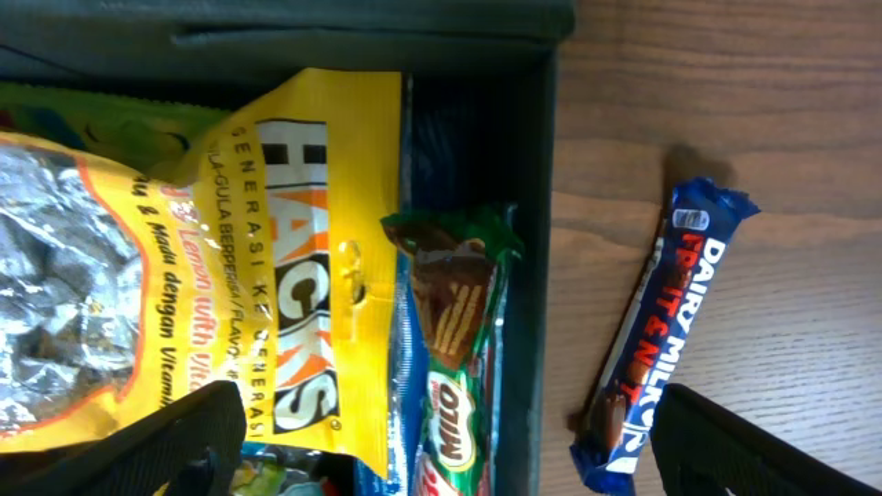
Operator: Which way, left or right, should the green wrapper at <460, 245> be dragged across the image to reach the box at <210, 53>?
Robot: Left.
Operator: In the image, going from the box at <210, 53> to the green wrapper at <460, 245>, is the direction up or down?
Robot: Down.
